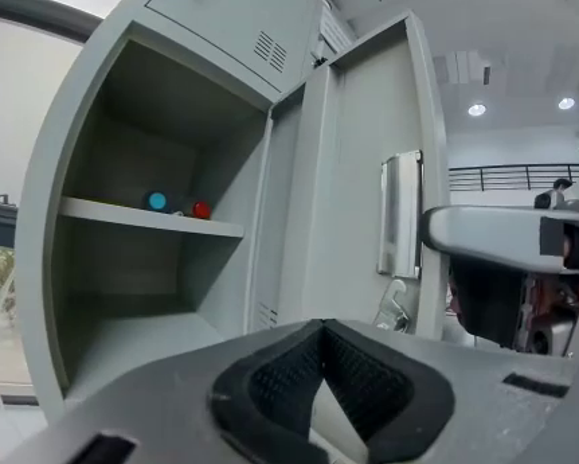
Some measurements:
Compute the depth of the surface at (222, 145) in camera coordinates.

47 centimeters.

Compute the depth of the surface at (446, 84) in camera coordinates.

318 centimeters.

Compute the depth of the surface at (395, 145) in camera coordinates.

14 centimeters.

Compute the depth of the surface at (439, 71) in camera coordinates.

291 centimeters.

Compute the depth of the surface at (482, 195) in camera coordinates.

382 centimeters.

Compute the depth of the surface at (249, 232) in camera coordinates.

34 centimeters.

